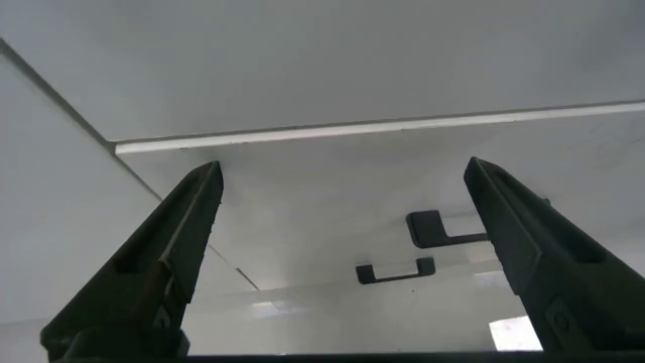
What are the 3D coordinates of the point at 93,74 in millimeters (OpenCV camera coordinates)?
(-81, -41, 116)

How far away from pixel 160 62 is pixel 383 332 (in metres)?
0.592

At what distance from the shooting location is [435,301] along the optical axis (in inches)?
24.56

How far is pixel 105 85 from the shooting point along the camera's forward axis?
0.398 ft

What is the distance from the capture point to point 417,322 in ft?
1.982

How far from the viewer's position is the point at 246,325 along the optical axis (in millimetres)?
589

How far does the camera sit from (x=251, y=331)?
1.919 ft

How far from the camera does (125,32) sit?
0.340 ft

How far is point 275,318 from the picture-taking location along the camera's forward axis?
596 mm

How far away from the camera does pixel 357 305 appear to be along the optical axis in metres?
0.613

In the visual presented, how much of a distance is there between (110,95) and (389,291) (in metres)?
0.588

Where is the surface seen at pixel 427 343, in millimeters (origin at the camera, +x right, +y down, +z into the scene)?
(191, 275, 587)

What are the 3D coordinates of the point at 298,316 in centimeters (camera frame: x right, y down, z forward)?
(-4.0, 23.1, 59.9)

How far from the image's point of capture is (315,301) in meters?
0.614
